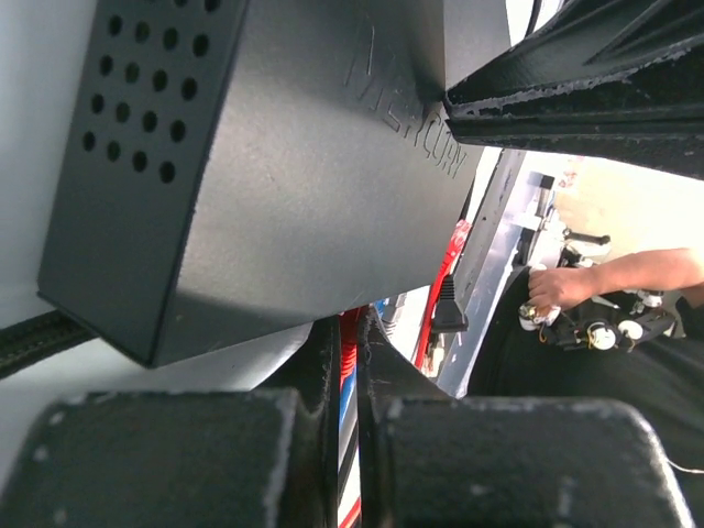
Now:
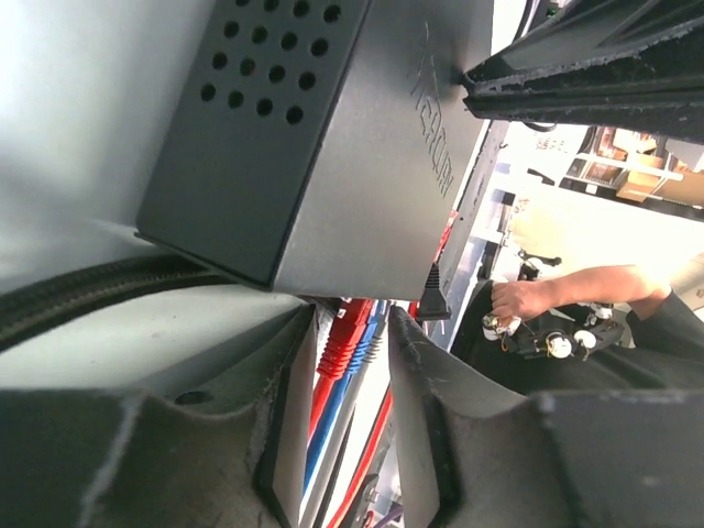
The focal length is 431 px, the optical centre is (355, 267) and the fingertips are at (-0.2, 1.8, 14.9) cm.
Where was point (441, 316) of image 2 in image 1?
[457, 328]
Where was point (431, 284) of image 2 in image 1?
[445, 295]
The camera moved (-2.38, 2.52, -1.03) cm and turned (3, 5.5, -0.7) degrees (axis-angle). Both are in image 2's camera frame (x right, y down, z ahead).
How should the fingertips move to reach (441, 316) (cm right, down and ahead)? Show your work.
In image 1: (457, 328)
Lens distortion: small
With the camera's turn undone = (457, 328) rotated by (-3, -5.5, 0.7) degrees = (414, 351)
Disparity in y = 351 − 316 = 35 px
Pixels from centre = 351 − 267 = 84 px
Depth = (focal length × move down − pixels from centre × move ahead) ÷ disparity = (431 × 2.52 − 84 × (-1.03)) ÷ 35 = (1086.12 − (-86.52)) ÷ 35 = 1172.64 ÷ 35 = 33.5 cm
Right of the camera = (x − centre x) × depth ÷ focal length = (441 − 355) × 33.5 ÷ 431 = 6.7 cm
Down from the camera = (y − centre y) × depth ÷ focal length = (316 − 267) × 33.5 ÷ 431 = 3.8 cm
Offset = (right, down, depth) − fingertips = (6.7, 3.8, 33.5) − (-0.2, 1.8, 14.9) = (6.9, 2.0, 18.6) cm
Between the fingers? no
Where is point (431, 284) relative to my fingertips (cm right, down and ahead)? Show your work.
In image 1: (445, 295)
Lens distortion: small
With the camera's turn undone = (445, 295) rotated by (-3, -5.5, 0.7) degrees = (402, 318)
Disparity in y = 318 − 284 = 34 px
Pixels from centre = 318 − 267 = 51 px
Depth = (focal length × move down − pixels from centre × move ahead) ÷ disparity = (431 × 2.52 − 51 × (-1.03)) ÷ 34 = (1086.12 − (-52.53)) ÷ 34 = 1138.65 ÷ 34 = 33.5 cm
Right of the camera = (x − centre x) × depth ÷ focal length = (431 − 355) × 33.5 ÷ 431 = 5.9 cm
Down from the camera = (y − centre y) × depth ÷ focal length = (284 − 267) × 33.5 ÷ 431 = 1.3 cm
Offset = (right, down, depth) − fingertips = (5.9, 1.3, 33.5) − (-0.2, 1.8, 14.9) = (6.1, -0.5, 18.6) cm
Between the fingers? no
